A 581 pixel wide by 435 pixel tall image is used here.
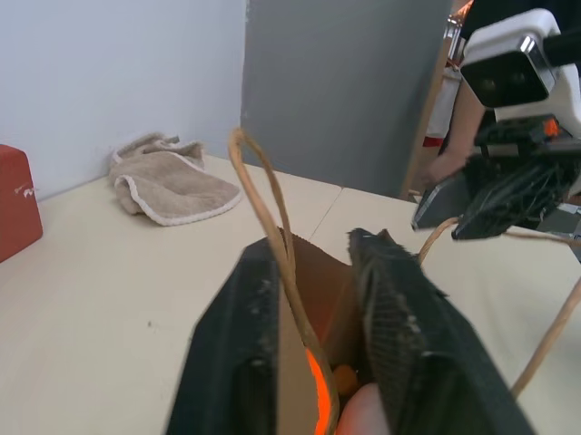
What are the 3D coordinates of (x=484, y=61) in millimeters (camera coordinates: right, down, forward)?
(111, -91, 203)

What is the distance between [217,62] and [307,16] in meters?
0.252

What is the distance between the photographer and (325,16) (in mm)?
868

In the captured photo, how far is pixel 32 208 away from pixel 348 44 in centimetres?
77.7

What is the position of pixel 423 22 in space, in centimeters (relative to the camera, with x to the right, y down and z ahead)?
(32.1, -48.0, 85.6)

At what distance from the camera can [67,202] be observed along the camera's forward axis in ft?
1.745

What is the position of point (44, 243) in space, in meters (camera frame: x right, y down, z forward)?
(-0.304, 0.029, 0.438)

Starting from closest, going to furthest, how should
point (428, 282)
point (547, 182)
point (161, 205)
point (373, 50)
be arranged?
point (428, 282) → point (547, 182) → point (161, 205) → point (373, 50)

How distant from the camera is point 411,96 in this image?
36.73 inches

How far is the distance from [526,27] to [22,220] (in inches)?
19.62

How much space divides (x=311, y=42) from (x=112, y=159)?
22.68 inches

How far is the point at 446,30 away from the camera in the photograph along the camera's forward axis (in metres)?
0.864

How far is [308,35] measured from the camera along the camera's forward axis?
2.928ft

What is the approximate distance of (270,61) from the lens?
935 millimetres

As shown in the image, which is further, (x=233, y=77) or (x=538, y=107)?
(x=233, y=77)

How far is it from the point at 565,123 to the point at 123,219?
0.500 metres

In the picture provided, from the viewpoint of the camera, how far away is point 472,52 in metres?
0.213

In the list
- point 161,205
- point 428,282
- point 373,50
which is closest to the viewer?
point 428,282

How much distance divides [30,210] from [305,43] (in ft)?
2.418

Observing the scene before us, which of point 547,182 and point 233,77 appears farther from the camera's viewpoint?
point 233,77

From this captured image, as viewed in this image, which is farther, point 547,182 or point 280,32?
point 280,32

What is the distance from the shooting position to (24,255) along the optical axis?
1.362 ft

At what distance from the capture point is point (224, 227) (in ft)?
1.695
